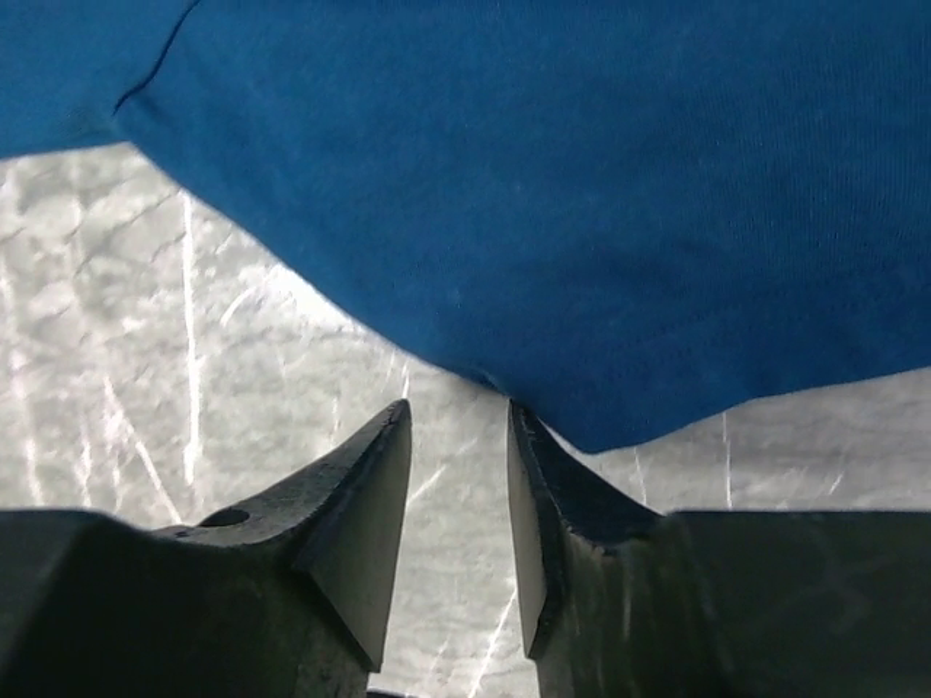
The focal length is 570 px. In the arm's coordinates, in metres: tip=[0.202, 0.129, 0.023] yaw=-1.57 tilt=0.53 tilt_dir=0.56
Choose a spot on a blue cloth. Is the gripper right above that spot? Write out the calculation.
Blue cloth: pixel (637, 214)
Where the gripper would land: (475, 389)
Error right in the image ≈ 0.039 m
Error up in the image ≈ 0.053 m
Image right, in the arm's axes = (cos(yaw), sin(yaw)) = (cos(-1.57), sin(-1.57)) = (0.001, -1.000)
Image up, in the arm's axes = (-sin(yaw), cos(yaw)) = (1.000, 0.001)
Move = error right × image right + error up × image up = 0.039 × (0.001, -1.000) + 0.053 × (1.000, 0.001) = (0.053, -0.039) m
Goal = tip + move = (0.202, 0.129) + (0.053, -0.039) = (0.255, 0.090) m
Length of the move = √(0.053² + (-0.039)²) = 0.066 m
Lined up (within 0.02 m)? 0.066 ≥ 0.02, so no
